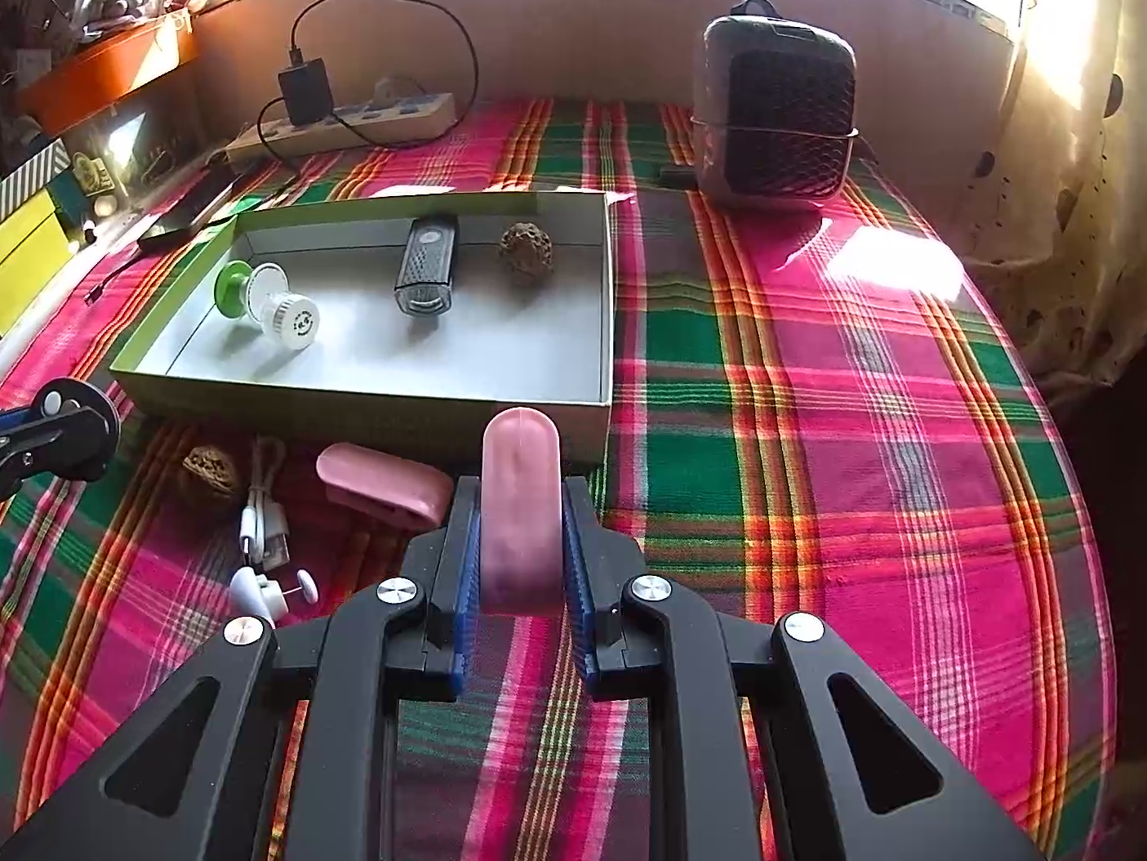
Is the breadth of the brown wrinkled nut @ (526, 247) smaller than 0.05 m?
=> yes
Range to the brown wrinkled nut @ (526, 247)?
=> ~0.243 m
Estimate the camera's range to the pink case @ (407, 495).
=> ~0.160 m
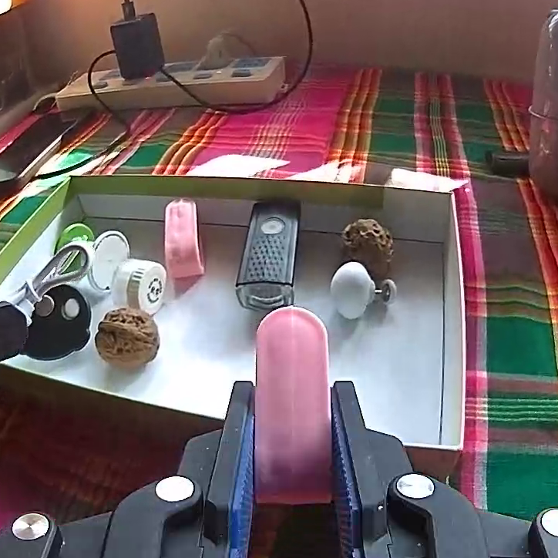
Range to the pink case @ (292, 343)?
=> ~0.114 m
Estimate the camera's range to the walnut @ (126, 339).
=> ~0.201 m
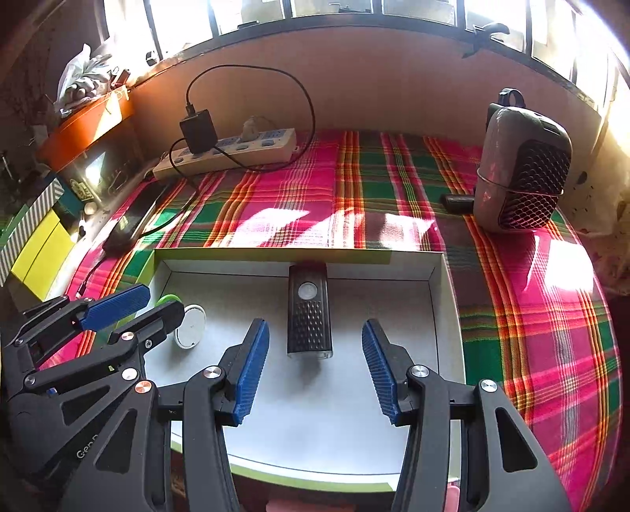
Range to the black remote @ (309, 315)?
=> ~0.149 m
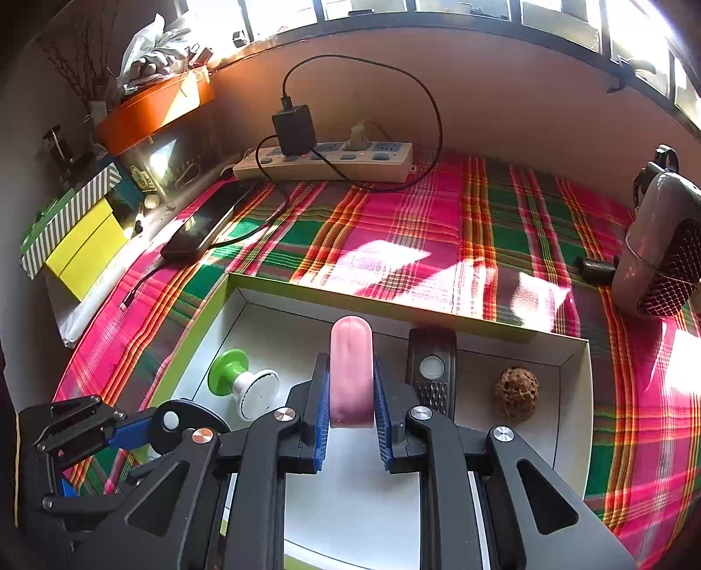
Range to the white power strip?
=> ~0.282 m
